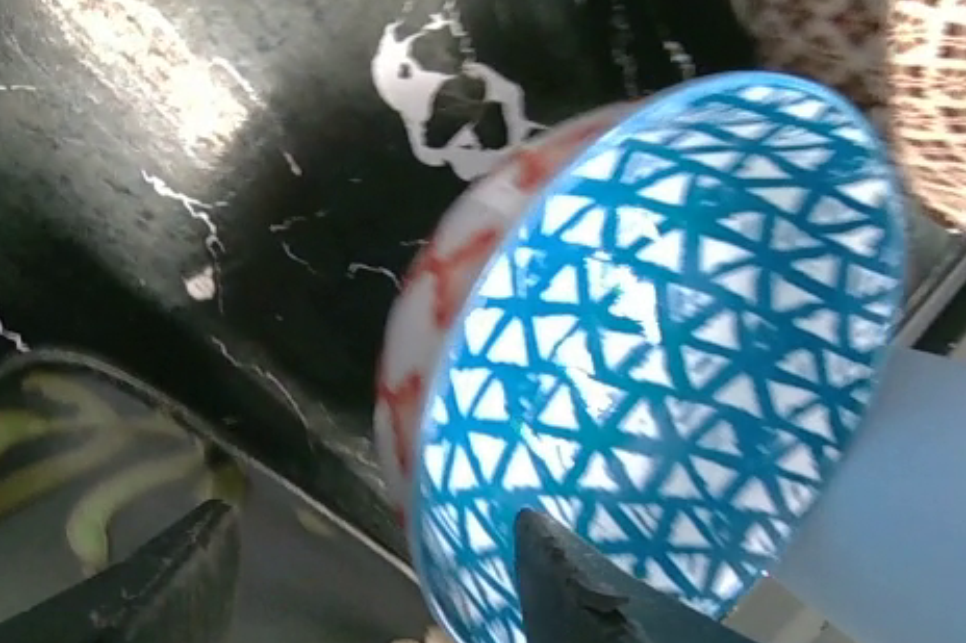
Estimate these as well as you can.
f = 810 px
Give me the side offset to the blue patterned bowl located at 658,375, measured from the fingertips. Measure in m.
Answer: 0.066m right
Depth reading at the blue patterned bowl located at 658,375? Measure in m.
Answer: 0.195m
